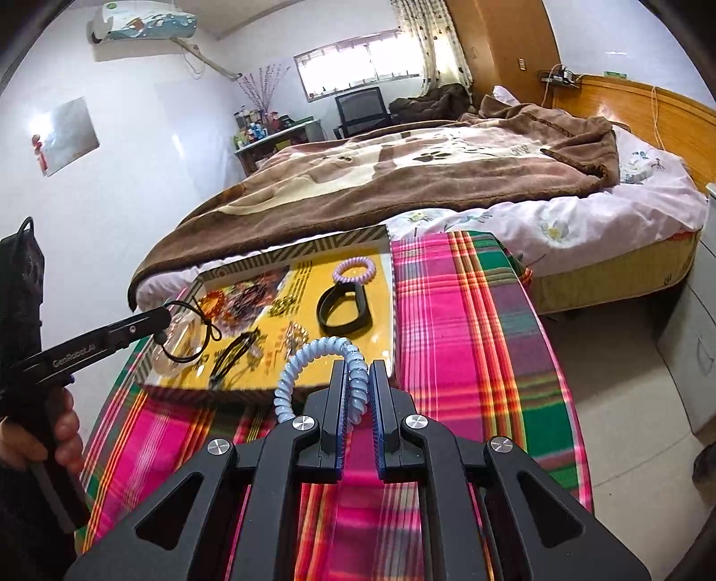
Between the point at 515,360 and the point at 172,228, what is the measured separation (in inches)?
74.50

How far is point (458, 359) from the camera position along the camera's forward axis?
0.21 metres

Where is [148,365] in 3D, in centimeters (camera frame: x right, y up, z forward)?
(-27.9, -8.8, 28.6)

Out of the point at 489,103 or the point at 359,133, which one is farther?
the point at 359,133

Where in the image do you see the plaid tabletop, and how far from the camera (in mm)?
(470, 358), 210 mm

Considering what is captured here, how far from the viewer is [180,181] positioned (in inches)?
59.00

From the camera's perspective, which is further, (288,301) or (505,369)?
(288,301)

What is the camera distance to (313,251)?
1.256ft

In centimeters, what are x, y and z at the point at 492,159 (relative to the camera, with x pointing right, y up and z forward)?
(42.4, 43.6, 69.8)

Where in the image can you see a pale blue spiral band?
(313, 353)

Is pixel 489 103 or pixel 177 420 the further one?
pixel 489 103

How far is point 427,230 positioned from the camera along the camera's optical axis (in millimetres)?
471

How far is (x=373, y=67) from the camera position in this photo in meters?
1.90

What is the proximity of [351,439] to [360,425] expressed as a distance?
0.01 m

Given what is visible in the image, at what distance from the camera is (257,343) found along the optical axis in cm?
28.2

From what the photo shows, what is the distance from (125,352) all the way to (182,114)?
1739mm

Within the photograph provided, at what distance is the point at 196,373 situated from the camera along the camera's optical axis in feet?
0.92

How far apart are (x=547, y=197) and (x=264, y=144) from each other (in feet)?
8.10

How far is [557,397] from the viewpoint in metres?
0.16
